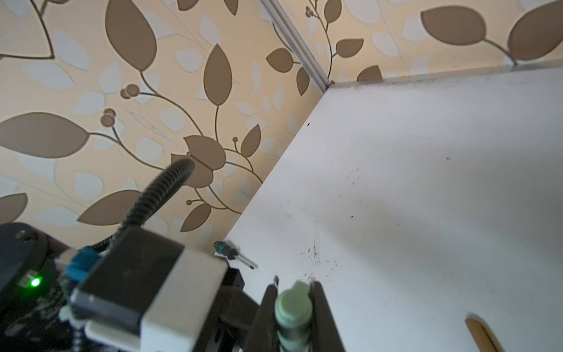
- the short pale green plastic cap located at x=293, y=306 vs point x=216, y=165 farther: point x=216, y=165
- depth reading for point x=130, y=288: 0.081 meters
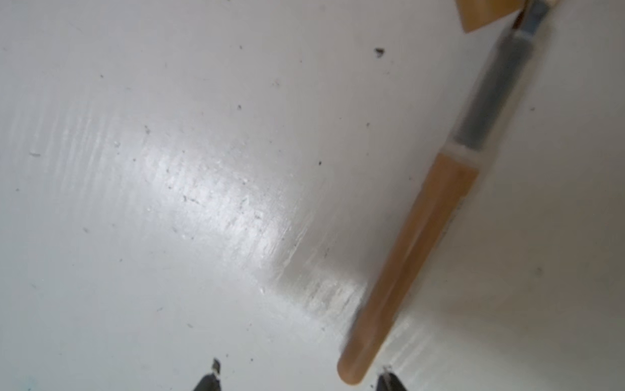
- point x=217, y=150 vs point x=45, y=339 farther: point x=45, y=339
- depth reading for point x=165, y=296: 0.130 meters
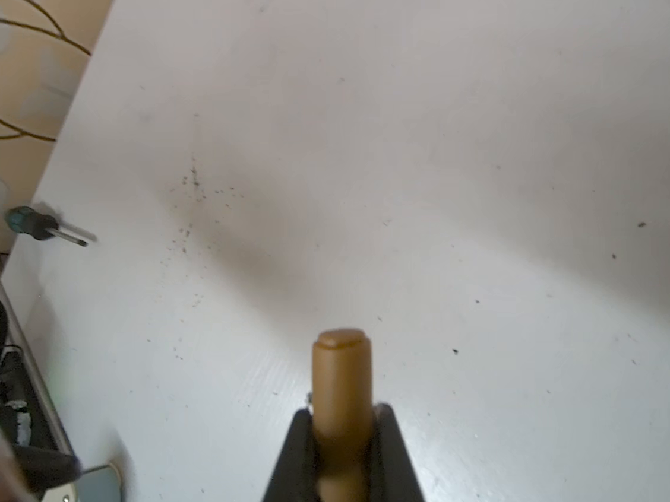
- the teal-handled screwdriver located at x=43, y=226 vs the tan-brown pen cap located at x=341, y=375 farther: the teal-handled screwdriver
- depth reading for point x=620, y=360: 0.176 meters
